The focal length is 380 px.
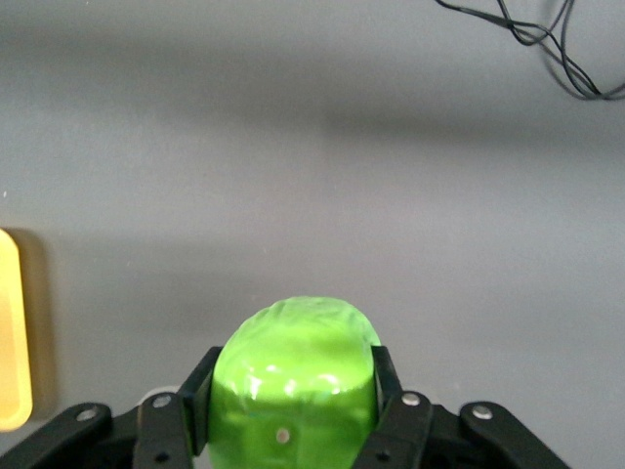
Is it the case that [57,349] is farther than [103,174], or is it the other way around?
[57,349]

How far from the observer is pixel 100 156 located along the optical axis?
45.2cm

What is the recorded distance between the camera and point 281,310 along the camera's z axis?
0.152 m

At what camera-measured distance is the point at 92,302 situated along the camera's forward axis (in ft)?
1.571

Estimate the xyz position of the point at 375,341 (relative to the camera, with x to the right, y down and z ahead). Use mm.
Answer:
(25, 44, 159)

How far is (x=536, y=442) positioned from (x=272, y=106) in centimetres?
41.8

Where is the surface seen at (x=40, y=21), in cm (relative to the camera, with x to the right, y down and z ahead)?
(-31.5, -24.6, 43.0)

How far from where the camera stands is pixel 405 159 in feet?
1.481

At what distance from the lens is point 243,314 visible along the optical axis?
481 millimetres

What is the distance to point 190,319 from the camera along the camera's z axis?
0.482 m

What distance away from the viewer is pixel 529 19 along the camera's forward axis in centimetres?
42.8

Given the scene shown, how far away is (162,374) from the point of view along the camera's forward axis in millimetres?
494

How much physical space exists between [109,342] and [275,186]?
297mm

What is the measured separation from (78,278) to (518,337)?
567 millimetres

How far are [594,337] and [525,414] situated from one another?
0.442 ft

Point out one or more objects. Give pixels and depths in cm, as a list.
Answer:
- apple [294,376]: 12.3 cm
